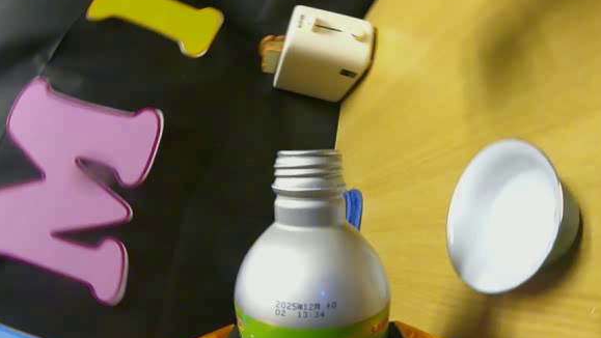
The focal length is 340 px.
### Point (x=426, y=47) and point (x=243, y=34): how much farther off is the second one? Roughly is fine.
254 mm

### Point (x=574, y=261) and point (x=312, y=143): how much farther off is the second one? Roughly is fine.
505 mm

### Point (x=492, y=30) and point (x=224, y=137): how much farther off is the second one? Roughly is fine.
337 mm

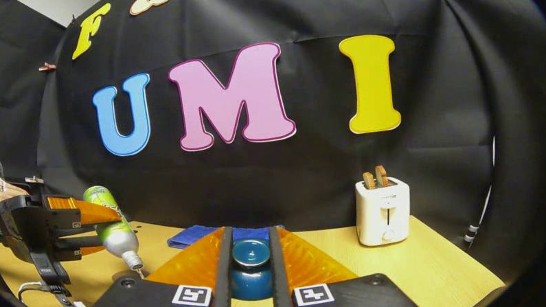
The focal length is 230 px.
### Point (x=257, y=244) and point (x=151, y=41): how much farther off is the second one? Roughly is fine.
596 mm

